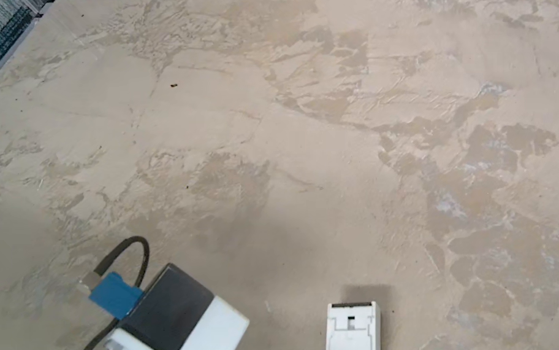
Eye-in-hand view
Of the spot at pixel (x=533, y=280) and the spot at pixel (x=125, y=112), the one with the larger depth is the spot at pixel (x=125, y=112).
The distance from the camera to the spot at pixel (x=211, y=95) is 41.9 centimeters.
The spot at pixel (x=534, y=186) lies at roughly 25.0 centimeters from the camera.
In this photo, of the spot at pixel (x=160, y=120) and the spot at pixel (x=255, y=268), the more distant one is the spot at pixel (x=160, y=120).
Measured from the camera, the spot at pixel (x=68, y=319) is 34.9 centimeters away.
